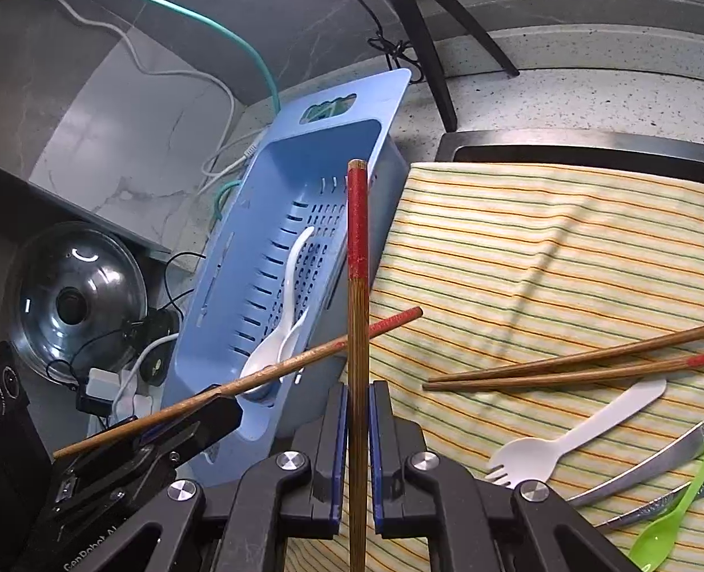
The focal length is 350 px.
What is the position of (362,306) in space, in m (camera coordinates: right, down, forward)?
(0.004, 0.007, 0.119)

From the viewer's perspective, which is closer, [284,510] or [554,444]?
[284,510]

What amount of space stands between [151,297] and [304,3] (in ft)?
1.835

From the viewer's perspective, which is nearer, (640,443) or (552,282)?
(640,443)

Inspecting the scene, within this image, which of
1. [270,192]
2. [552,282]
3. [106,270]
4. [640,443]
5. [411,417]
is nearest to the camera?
[640,443]

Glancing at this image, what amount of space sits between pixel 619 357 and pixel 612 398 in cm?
2.2

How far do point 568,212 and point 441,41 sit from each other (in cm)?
25.3

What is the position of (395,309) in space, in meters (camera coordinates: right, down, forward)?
(0.030, 0.016, 0.240)

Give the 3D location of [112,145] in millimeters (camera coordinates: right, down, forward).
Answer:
(-355, -212, 407)

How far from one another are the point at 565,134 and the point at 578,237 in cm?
12.4

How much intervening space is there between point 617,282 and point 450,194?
13.4cm

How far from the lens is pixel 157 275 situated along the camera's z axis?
61.2cm

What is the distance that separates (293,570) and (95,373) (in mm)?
436

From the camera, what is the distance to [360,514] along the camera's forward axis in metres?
0.115

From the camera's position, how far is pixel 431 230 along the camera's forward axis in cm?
24.5

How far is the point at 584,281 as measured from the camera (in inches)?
6.69

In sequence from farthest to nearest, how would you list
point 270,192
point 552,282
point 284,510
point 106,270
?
point 106,270, point 270,192, point 552,282, point 284,510

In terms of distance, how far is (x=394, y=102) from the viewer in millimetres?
251

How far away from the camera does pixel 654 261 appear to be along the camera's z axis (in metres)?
0.145

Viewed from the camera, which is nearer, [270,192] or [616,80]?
[616,80]

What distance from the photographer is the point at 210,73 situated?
0.483m

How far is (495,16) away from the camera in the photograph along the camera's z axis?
0.819 ft

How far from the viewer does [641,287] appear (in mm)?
147
